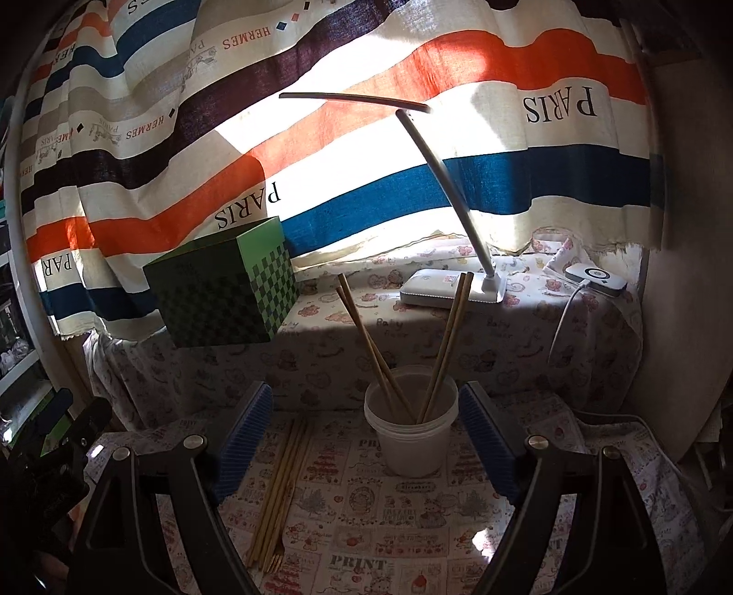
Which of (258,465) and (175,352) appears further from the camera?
(175,352)

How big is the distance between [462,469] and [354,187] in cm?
39.1

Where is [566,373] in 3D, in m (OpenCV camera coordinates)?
(0.303, 0.098, 0.338)

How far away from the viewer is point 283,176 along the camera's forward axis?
39.0 cm

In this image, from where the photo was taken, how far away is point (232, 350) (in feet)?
1.199

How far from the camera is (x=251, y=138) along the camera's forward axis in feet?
1.109

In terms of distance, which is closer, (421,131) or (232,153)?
(421,131)

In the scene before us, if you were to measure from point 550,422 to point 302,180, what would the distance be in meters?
0.489

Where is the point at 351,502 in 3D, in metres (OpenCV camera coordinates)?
(-0.016, 0.215, 0.258)

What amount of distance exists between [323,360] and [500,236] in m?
0.264

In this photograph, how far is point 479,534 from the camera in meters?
0.192

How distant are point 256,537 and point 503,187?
45.3cm

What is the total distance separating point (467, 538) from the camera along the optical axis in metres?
0.193

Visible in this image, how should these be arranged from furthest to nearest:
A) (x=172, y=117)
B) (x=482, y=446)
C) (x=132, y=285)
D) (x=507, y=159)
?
(x=132, y=285) > (x=172, y=117) > (x=507, y=159) > (x=482, y=446)

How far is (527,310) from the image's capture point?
305 mm

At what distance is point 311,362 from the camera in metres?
0.364

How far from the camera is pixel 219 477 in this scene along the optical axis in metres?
0.061
